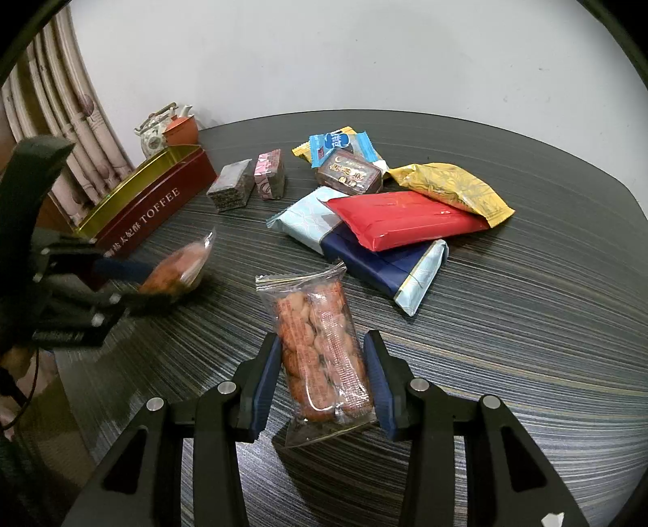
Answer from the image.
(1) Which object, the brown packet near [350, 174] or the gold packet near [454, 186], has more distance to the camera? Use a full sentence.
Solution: From the camera's viewpoint, the farther of the brown packet near [350, 174] and the gold packet near [454, 186] is the brown packet.
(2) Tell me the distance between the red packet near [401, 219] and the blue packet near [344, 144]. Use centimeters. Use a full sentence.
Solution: The Euclidean distance from the red packet near [401, 219] to the blue packet near [344, 144] measures 10.8 cm.
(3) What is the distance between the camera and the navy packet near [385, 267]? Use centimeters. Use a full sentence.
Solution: The navy packet near [385, 267] appears at a camera distance of 13.8 cm.
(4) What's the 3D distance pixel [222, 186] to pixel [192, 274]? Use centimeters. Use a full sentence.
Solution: Between pixel [222, 186] and pixel [192, 274], the distance is 10.7 cm.
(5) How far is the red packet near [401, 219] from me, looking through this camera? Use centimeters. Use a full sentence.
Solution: The camera sees the red packet near [401, 219] at a depth of 13.4 cm.
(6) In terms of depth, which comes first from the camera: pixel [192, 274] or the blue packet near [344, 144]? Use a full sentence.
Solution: Comparing how far pixel [192, 274] and the blue packet near [344, 144] are from the camera, the nearer is pixel [192, 274].
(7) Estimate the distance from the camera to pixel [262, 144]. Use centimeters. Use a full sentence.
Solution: In this image, the depth of pixel [262, 144] is roughly 34.6 cm.
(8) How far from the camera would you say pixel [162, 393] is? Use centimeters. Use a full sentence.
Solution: As far as I can tell, pixel [162, 393] is 13.2 cm from the camera.
